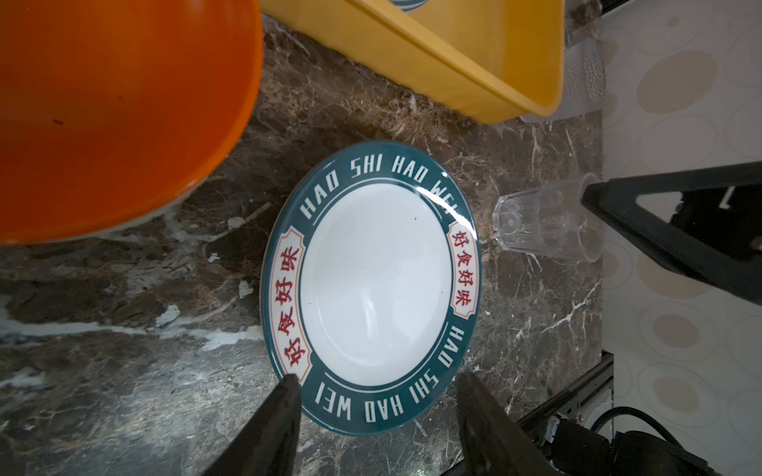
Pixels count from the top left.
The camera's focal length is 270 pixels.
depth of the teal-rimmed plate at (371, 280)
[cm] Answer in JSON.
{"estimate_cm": 20.5}
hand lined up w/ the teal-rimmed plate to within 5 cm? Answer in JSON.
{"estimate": true}
